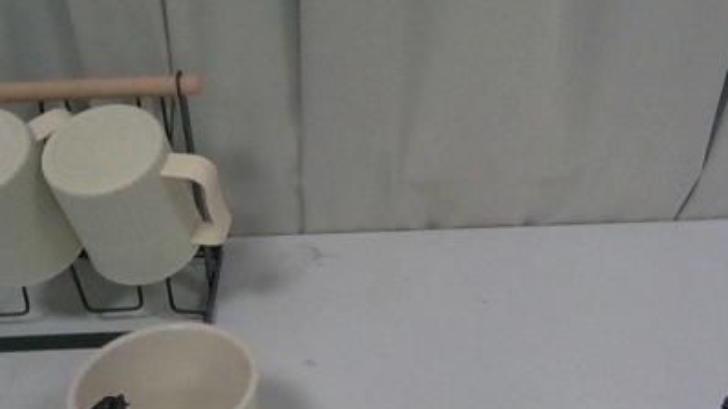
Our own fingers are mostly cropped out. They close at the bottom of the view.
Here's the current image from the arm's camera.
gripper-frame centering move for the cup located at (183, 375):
95 mm to the left, 201 mm down
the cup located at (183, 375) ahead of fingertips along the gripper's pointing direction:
238 mm
